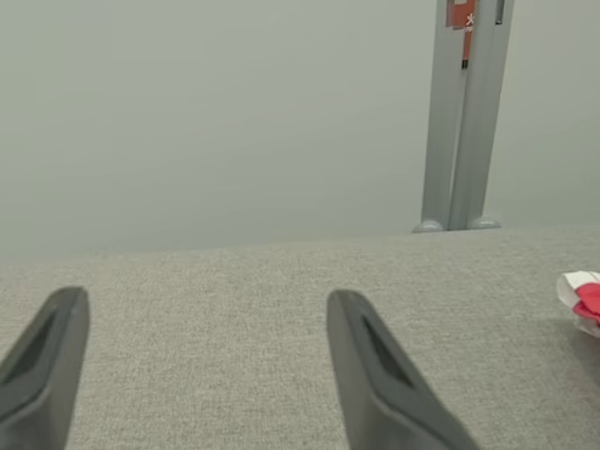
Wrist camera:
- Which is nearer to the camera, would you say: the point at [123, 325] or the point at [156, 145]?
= point at [123, 325]
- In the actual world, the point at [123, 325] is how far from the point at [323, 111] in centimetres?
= 43.8
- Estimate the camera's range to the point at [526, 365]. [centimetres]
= 30.6
